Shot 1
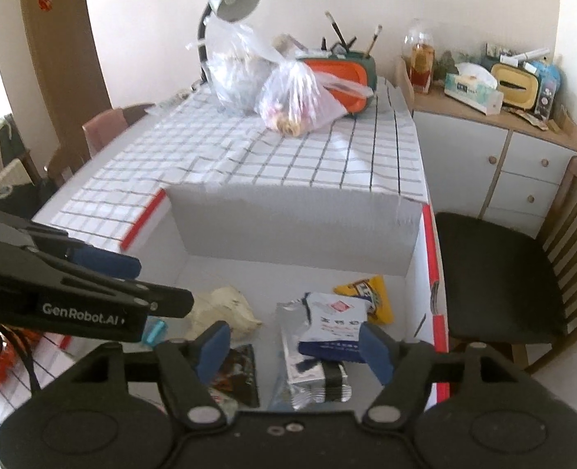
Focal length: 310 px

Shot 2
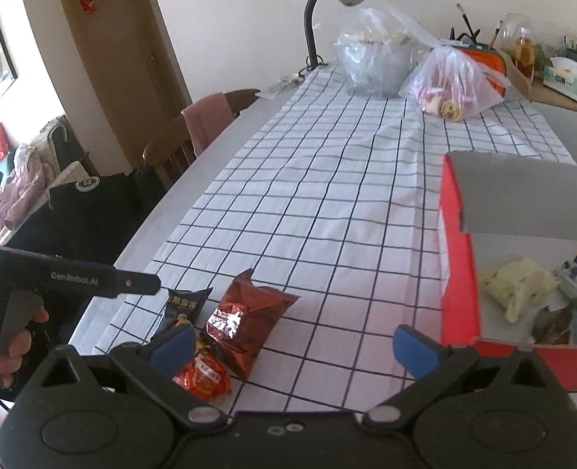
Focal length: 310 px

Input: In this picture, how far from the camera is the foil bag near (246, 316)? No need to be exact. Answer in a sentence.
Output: Measured from the camera, the foil bag near (246, 316) is 26 cm away.
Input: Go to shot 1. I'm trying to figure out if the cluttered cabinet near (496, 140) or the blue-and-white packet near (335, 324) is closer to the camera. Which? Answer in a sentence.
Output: Of the cluttered cabinet near (496, 140) and the blue-and-white packet near (335, 324), the shallower in depth is the blue-and-white packet.
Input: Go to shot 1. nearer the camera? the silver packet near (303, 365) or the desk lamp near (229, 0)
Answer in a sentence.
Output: Between the desk lamp near (229, 0) and the silver packet near (303, 365), the nearer to the camera turns out to be the silver packet.
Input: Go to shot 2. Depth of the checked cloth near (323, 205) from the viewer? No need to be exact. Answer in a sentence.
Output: Relative to the camera, the checked cloth near (323, 205) sits at a depth of 42 cm.
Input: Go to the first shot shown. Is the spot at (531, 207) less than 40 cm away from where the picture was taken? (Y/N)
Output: N
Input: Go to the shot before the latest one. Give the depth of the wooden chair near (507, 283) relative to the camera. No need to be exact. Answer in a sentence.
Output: The wooden chair near (507, 283) appears at a camera distance of 66 cm.
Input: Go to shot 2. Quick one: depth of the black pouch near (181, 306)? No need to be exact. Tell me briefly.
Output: The black pouch near (181, 306) sits 31 cm from the camera.
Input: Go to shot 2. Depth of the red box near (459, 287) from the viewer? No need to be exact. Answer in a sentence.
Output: The z-distance from the camera to the red box near (459, 287) is 20 cm.
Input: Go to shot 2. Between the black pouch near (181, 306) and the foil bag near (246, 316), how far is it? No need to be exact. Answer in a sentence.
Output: The Euclidean distance from the foil bag near (246, 316) to the black pouch near (181, 306) measures 10 cm.
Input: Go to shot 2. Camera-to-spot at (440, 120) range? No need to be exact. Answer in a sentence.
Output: The z-distance from the camera to the spot at (440, 120) is 55 cm.
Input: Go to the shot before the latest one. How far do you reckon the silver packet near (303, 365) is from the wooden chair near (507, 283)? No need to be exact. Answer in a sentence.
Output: The Euclidean distance from the silver packet near (303, 365) to the wooden chair near (507, 283) measures 72 cm.
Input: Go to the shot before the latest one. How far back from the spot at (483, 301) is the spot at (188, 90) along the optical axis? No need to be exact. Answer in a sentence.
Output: With the spot at (483, 301) set to zero depth, the spot at (188, 90) sits at 33 cm.
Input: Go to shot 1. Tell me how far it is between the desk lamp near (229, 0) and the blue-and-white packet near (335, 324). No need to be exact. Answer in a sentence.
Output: The vector from the desk lamp near (229, 0) to the blue-and-white packet near (335, 324) has a length of 81 cm.
